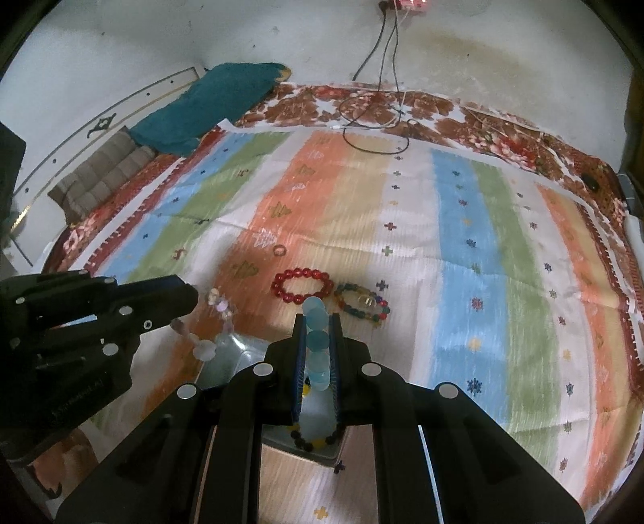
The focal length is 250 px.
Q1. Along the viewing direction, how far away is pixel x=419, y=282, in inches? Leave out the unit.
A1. 12.4

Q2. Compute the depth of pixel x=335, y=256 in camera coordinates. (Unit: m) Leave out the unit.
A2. 0.355

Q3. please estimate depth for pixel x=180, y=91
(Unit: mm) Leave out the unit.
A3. 791

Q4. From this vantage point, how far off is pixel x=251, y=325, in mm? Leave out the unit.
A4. 289

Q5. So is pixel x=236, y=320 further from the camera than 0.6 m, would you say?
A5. No.

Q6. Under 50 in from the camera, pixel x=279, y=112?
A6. Yes.

